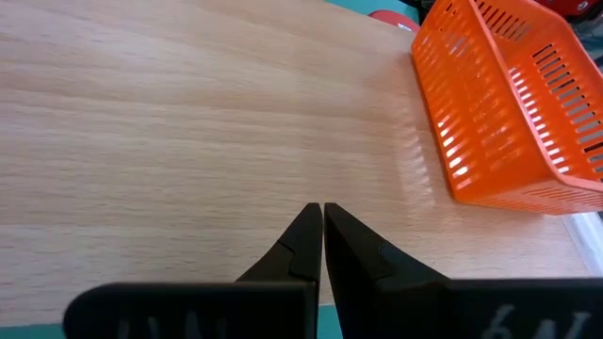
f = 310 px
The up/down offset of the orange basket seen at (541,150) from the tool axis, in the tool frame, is 19 mm up.
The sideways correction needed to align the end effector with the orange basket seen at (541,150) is 87 mm right.
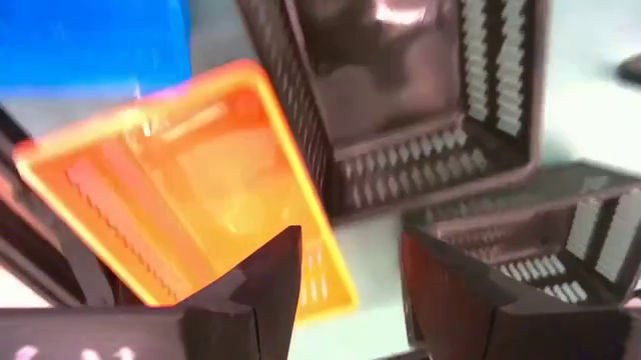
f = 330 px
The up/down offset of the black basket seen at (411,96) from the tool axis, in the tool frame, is 38 mm up.
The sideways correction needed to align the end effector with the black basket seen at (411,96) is 41 mm right.
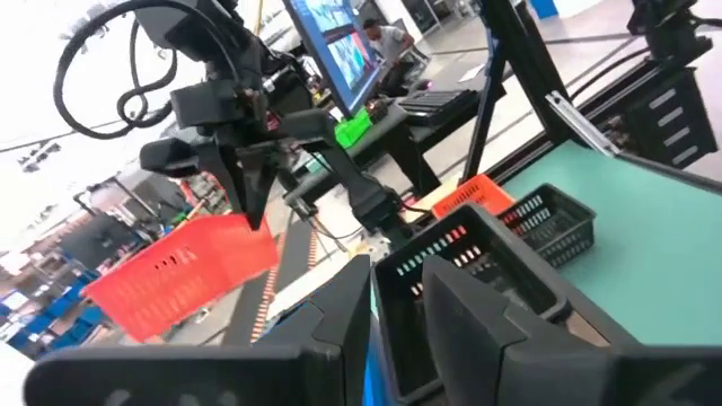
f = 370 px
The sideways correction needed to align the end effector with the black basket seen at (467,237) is 83 mm right.
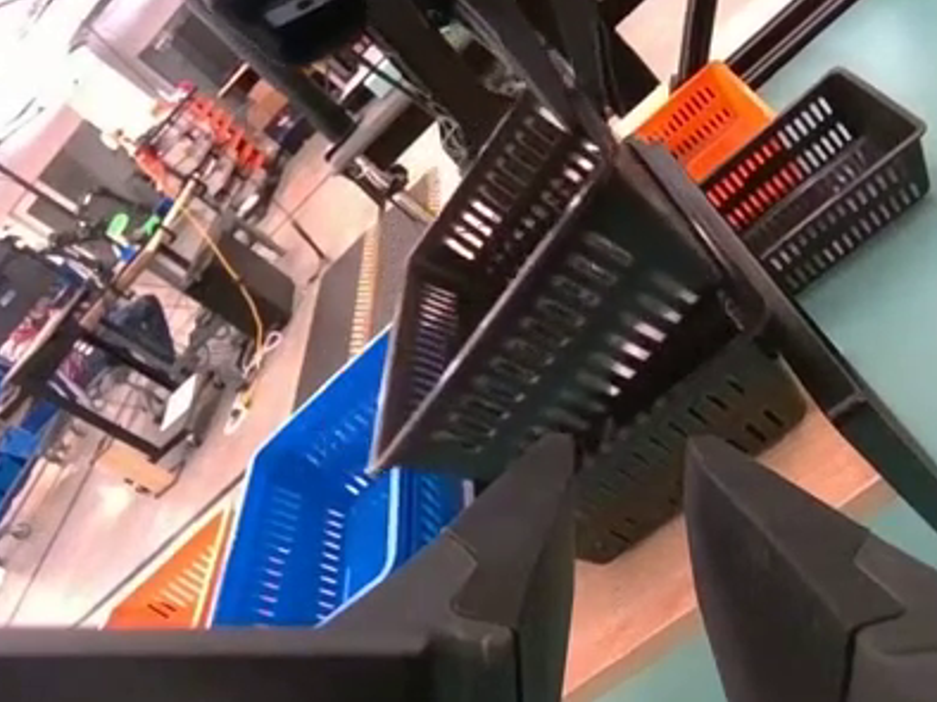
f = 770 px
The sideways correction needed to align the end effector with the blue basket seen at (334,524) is 124 mm left.
